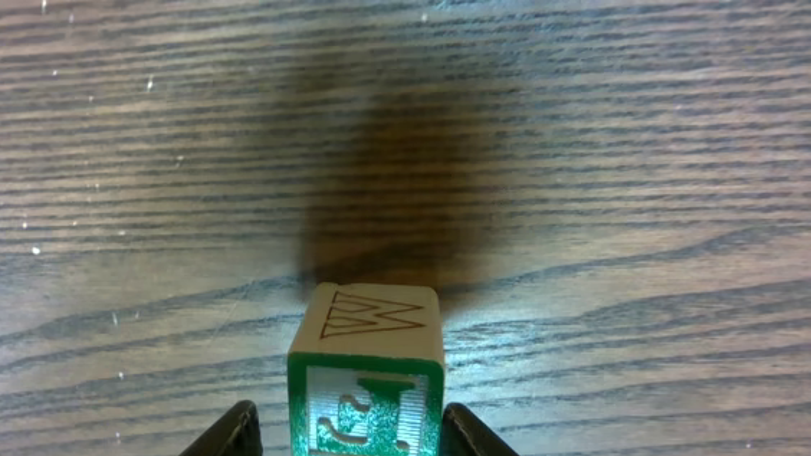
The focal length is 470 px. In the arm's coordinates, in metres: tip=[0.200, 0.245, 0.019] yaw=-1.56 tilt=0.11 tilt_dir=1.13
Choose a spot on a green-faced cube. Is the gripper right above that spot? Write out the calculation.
Green-faced cube: pixel (365, 360)
Spot straight below the gripper: (345, 428)
Gap right in the picture ≈ 0.004 m
Gap up in the picture ≈ 0.017 m
Picture right, in the arm's axes = (cos(yaw), sin(yaw)) = (cos(-1.56), sin(-1.56)) = (0.011, -1.000)
Picture up, in the arm's axes = (-sin(yaw), cos(yaw)) = (1.000, 0.011)
Move = gap right × picture right + gap up × picture up = 0.004 × (0.011, -1.000) + 0.017 × (1.000, 0.011) = (0.017, -0.004) m
Goal = tip + move = (0.200, 0.245) + (0.017, -0.004) = (0.217, 0.241) m
Length of the move = √(0.017² + (-0.004)²) = 0.017 m
Lined up (within 0.02 m)? 0.017 < 0.02, so yes
